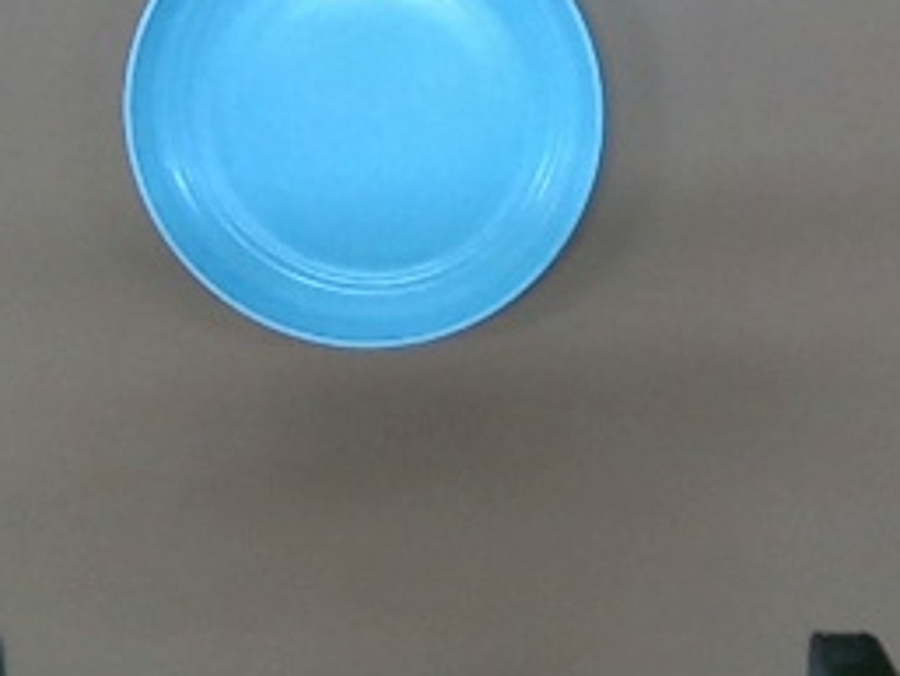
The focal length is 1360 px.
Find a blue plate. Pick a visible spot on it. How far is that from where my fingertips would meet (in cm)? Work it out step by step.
Where the fingertips would meet: pixel (412, 661), depth ≈ 16.4 cm
Blue plate: pixel (365, 82), depth ≈ 57.5 cm
Forward = object depth − fingertip depth = 57.5 − 16.4 = 41.1 cm
Right of the fingertips ≈ -4.5 cm
Down from the fingertips ≈ -9.0 cm
Distance = √(forward² + right² + down²) = √(41.1² + (-4.5)² + (-9.0)²) = 42.3 cm
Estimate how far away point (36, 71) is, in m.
0.581
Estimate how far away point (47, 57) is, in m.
0.579
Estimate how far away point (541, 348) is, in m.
0.600
